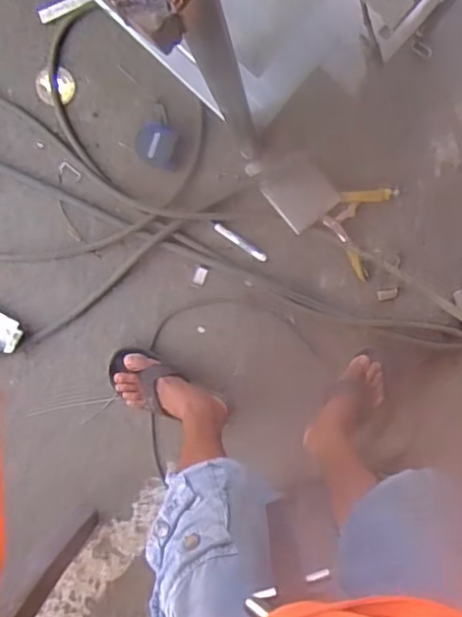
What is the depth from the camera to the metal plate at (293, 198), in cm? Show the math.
Opposite edges: (263, 160), (317, 222)
True size across the view: about 15.0 cm
Size in the image = sqrt((317 - 263)^2 + (222 - 160)^2) = 82 px
Focal length: about 590 px
Distance = focal length * true size / size in the image = 590 * 15.0 / 82 = 107.9 cm
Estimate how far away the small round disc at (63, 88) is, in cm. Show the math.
Opposite edges: (35, 86), (76, 86)
True size across the view: about 7.5 cm
Size in the image = 76 - 35 = 41 px
Distance = focal length * true size / size in the image = 590 * 7.5 / 41 = 107.9 cm
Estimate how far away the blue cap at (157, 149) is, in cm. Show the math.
Opposite edges: (157, 122), (157, 168)
True size across the view: about 8.4 cm
Size in the image = 168 - 122 = 46 px
Distance = focal length * true size / size in the image = 590 * 8.4 / 46 = 107.7 cm
